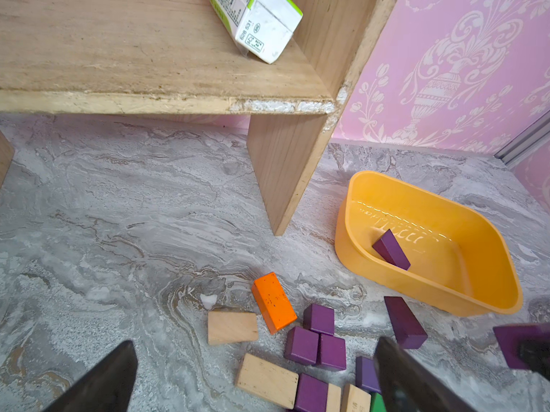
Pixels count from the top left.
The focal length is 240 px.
**If a scanner bar swept this photo starting at its right side, which would it pass over sooner, the purple bar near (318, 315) or the purple brick near (409, 331)?**
the purple brick

**With x set to the purple bar's center column, would img[:, :x] contain the purple brick near (409, 331)'s center?**
no

**Suppose a half-photo thumbnail must include the yellow bin near (459, 276). Which half, right or left, should it show?**
right

